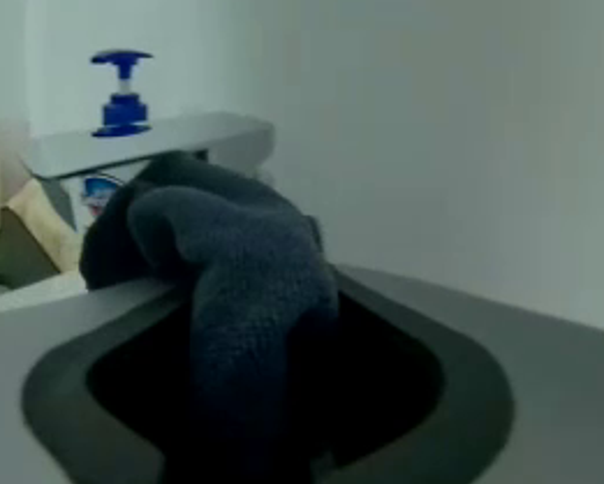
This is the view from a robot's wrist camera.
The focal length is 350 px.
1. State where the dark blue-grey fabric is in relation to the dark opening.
The fabric is hanging over the edge of the dark opening and partly inside it.
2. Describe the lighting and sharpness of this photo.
The photo is dim and somewhat blurry, with a very dark area near the bottom.
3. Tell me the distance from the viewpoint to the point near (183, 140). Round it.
12 centimeters
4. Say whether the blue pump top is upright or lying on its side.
upright
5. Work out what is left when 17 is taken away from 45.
28
